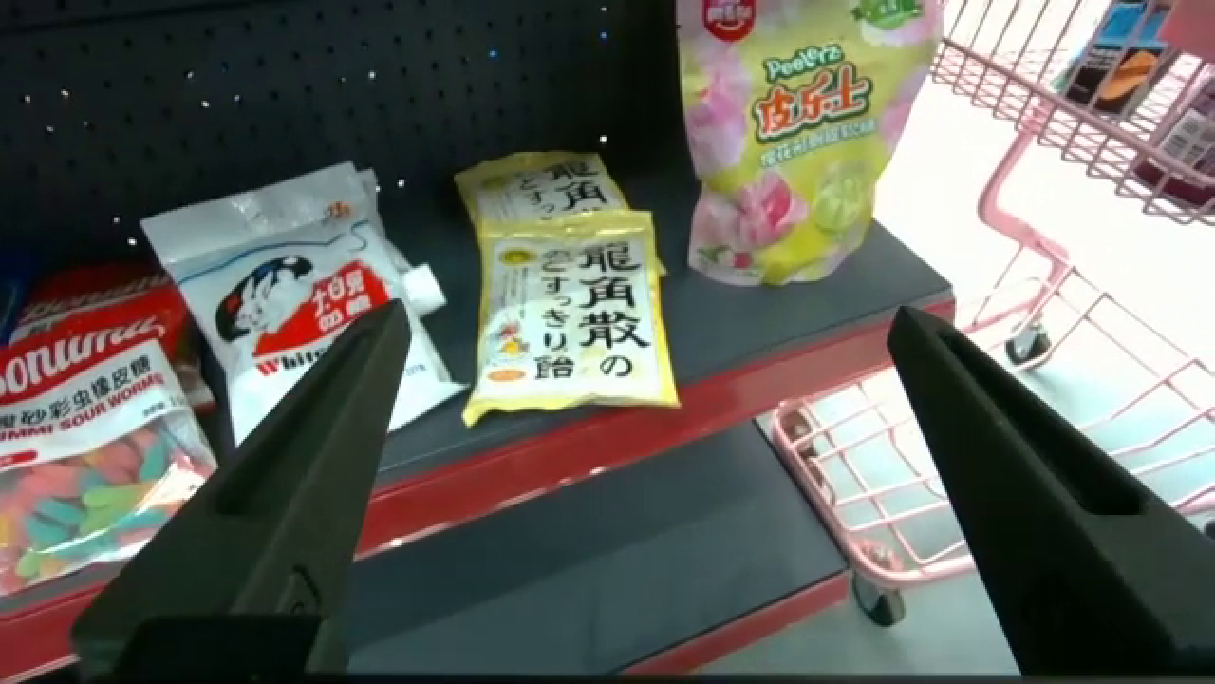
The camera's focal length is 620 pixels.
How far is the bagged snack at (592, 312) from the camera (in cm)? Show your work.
Real size ≈ 12.0 cm
Edge pixels: (482, 323), (659, 306)
Size in pixels = √((659 − 482)² + (323 − 306)²) = 178 px
Depth = focal length × real size / size in pixels = 620 × 12.0 / 178 = 41.8 cm
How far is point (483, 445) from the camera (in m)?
0.379
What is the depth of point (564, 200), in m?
0.518
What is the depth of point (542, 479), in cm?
39.8
